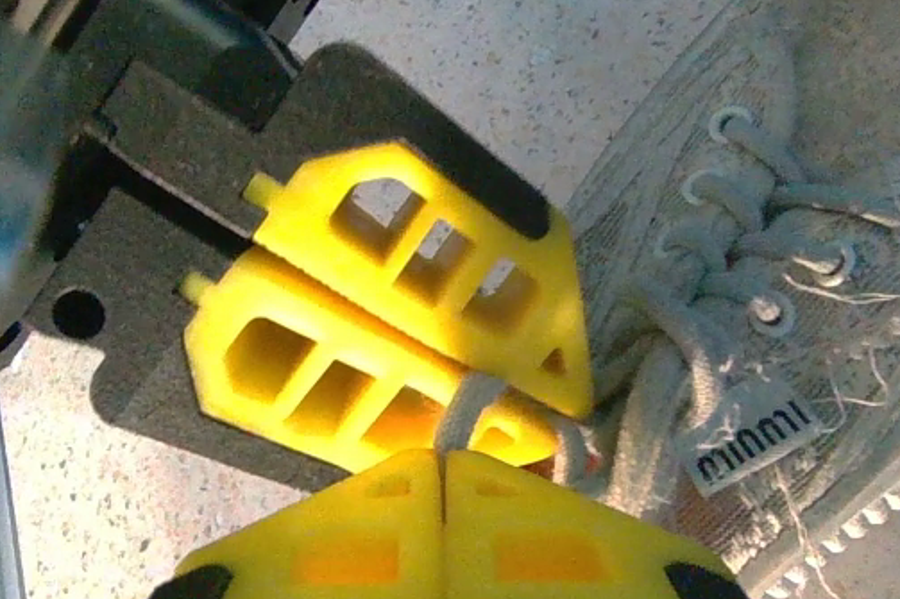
If you crop this photo from the bottom edge upward, is the sneaker at (788, 226) the last of the two to be cut away, compared with the small label at (761, 419)? Answer in JSON.
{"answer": "yes"}
Starting a slow downward pan at the top of the picture, which would a viewer see before the other: the small label at (761, 419) or the sneaker at (788, 226)? Answer in JSON.
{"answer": "the sneaker"}
